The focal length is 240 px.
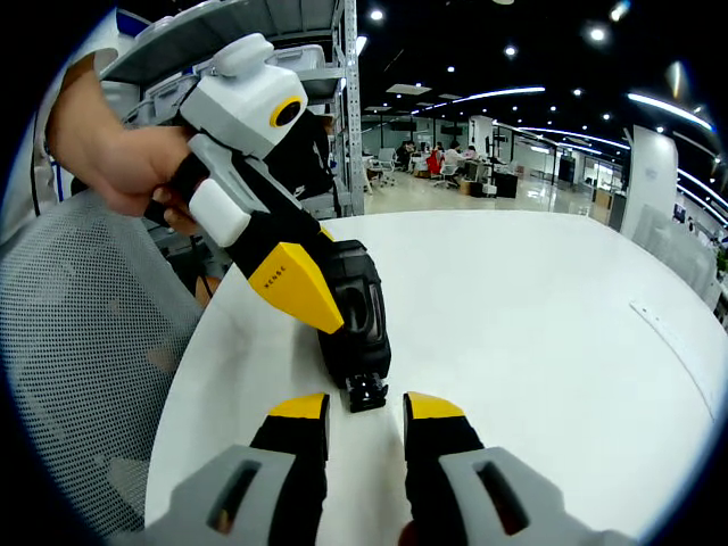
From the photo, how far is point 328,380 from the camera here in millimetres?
164

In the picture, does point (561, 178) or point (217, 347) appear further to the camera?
point (561, 178)

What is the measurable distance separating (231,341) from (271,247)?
0.149 m

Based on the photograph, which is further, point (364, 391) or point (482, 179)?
point (482, 179)

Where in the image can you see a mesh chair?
[80,342]

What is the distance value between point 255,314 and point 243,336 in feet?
0.109

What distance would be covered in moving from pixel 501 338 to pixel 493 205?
3886 mm

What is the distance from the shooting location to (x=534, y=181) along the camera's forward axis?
4541 millimetres

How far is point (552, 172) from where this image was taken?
14.689 ft

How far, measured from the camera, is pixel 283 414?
0.263 ft

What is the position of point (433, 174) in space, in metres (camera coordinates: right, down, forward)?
(1.434, -2.342, 4.799)

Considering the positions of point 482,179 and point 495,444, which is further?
point 482,179

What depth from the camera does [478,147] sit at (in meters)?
4.944

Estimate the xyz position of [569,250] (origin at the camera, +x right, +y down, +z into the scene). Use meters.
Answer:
(0.392, -0.059, 0.347)

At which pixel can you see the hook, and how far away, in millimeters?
(366, 393), 136 millimeters

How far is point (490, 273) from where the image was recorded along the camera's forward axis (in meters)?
0.284

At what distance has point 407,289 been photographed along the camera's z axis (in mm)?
262

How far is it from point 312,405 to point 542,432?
15.0cm

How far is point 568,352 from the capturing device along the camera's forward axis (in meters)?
0.160
